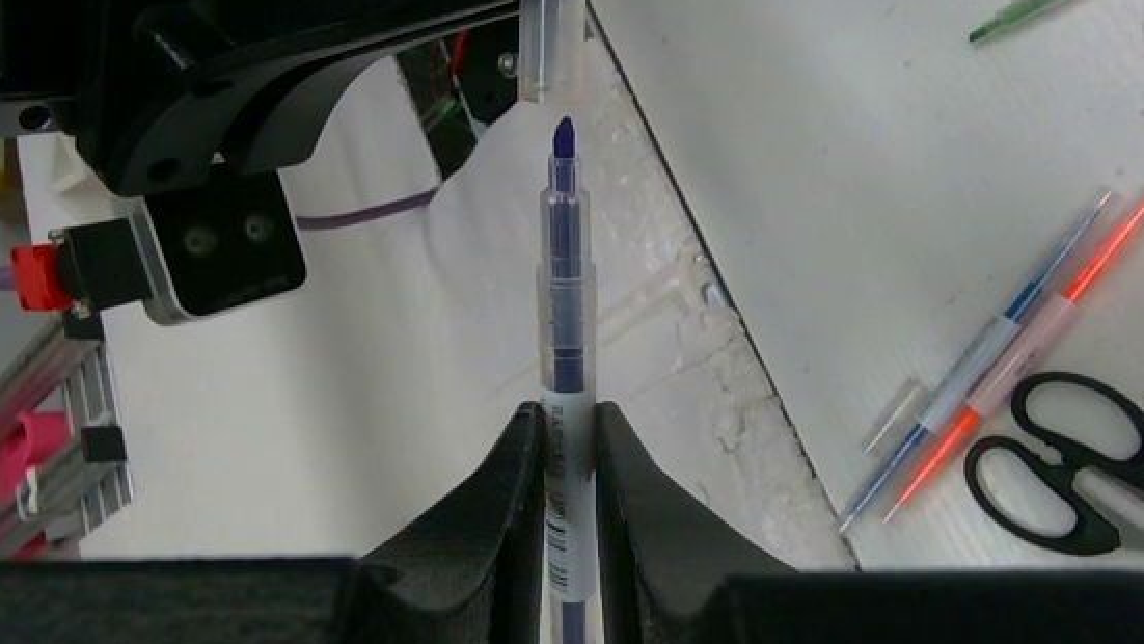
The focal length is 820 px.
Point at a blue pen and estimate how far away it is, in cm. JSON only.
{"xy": [993, 341], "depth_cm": 28.3}
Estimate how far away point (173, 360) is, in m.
0.605
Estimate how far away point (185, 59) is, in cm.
15.4
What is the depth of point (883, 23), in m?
0.321
